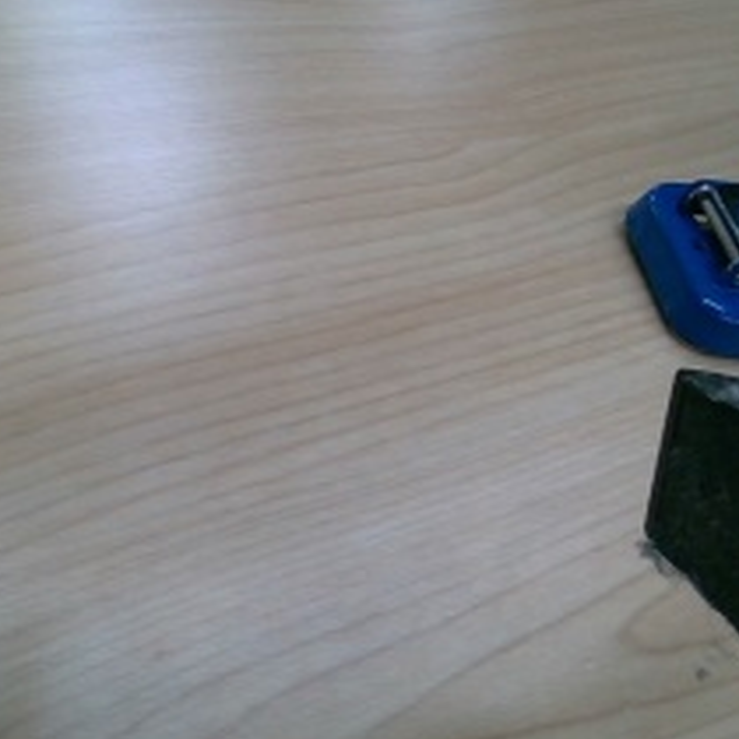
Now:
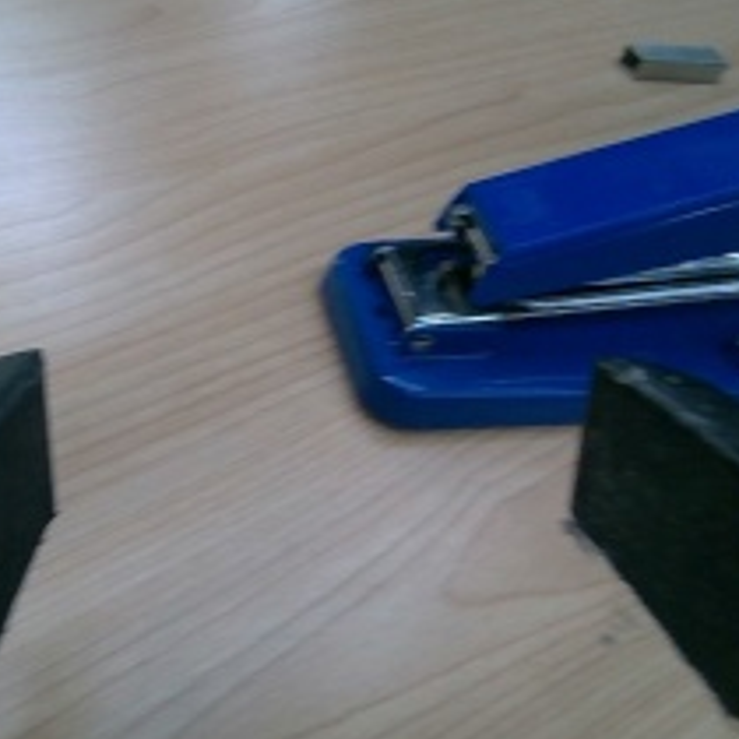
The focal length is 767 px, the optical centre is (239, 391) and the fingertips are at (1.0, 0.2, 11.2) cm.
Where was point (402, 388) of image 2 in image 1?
[725, 315]
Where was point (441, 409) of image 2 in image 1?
out of view
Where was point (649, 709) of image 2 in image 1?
out of view
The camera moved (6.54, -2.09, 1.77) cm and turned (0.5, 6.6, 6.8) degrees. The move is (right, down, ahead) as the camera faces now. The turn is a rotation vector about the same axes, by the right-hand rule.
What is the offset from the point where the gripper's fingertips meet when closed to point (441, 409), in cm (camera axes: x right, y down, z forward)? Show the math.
Match in image 1: out of view, so can't triangulate
Depth ≈ 15.5 cm
Right of the camera = (x - centre x) · depth / focal length = (441 - 239) · 15.5 / 767 = 4.1 cm
Down from the camera = (y - centre y) · depth / focal length = (409 - 391) · 15.5 / 767 = 0.4 cm
From the fingertips = (right, down, depth) - fingertips = (4.1, 0.4, 15.5) - (1.0, 0.2, 11.2) = (3.1, 0.2, 4.3) cm
Between the fingers? no
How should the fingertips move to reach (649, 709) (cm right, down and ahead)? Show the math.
Match in image 1: out of view, so can't triangulate
Depth ≈ 12.7 cm
Right of the camera = (x - centre x) · depth / focal length = (649 - 239) · 12.7 / 767 = 6.8 cm
Down from the camera = (y - centre y) · depth / focal length = (709 - 391) · 12.7 / 767 = 5.3 cm
From the fingertips = (right, down, depth) - fingertips = (6.8, 5.3, 12.7) - (1.0, 0.2, 11.2) = (5.8, 5.1, 1.5) cm
Between the fingers? no
